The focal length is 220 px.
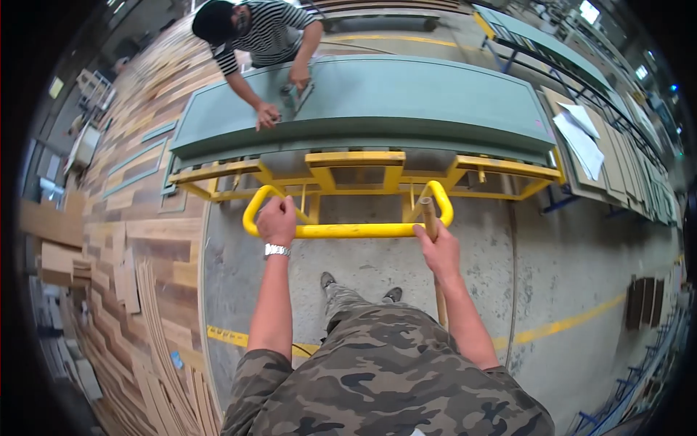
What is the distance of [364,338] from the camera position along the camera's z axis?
12.73 inches

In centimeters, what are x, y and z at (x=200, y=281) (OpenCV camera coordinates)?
(-130.1, 40.9, 143.1)

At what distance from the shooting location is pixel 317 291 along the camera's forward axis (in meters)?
1.444

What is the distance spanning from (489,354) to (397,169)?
0.887 m

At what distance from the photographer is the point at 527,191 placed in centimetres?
115.2

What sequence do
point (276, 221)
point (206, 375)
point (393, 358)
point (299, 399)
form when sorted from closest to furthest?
point (299, 399) < point (393, 358) < point (276, 221) < point (206, 375)

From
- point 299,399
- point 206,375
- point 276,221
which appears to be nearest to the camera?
point 299,399

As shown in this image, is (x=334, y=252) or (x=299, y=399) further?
(x=334, y=252)

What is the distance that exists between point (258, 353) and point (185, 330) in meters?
1.839

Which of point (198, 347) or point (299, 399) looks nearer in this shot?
point (299, 399)

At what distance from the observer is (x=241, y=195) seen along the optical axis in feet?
5.026

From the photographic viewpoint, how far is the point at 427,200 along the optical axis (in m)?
0.445

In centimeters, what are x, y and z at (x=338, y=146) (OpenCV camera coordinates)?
(-10.6, -39.1, 98.7)

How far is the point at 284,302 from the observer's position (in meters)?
0.427

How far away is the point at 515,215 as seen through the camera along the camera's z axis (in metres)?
1.414

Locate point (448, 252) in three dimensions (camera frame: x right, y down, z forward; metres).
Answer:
(0.186, 0.046, 0.450)

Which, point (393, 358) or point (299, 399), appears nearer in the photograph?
point (299, 399)

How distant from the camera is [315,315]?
4.593ft

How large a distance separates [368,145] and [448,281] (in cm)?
71.8

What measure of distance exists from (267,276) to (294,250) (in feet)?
3.453

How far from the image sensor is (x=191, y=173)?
96.0 centimetres

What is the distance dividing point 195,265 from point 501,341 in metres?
2.481

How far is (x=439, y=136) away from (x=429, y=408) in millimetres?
1044
